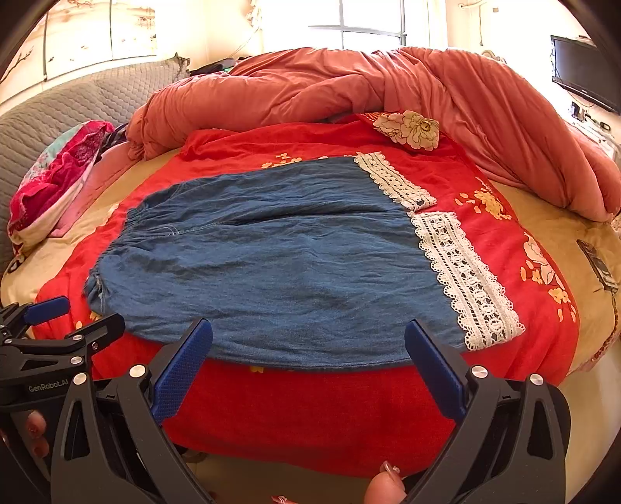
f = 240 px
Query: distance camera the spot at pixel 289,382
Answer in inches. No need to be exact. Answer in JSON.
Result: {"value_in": 6}
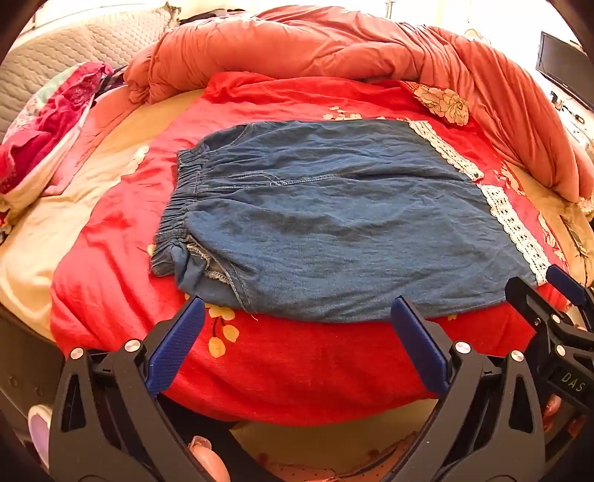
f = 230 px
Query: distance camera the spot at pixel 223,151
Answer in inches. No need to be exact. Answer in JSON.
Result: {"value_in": 12}
